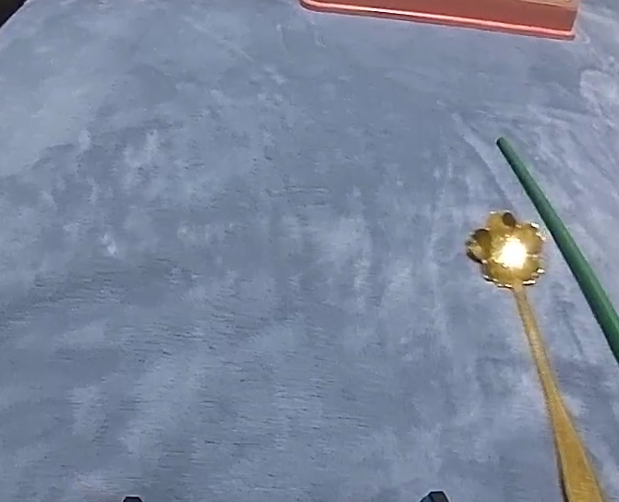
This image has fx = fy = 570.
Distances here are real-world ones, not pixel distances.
How distant is pixel (351, 38) from pixel (373, 430)?
9 inches
Given pixel (575, 33) and pixel (218, 304), return the one closer to the camera.
Pixel (218, 304)
Work out how far pixel (358, 472) is from the camera's viewpoint.
6 inches
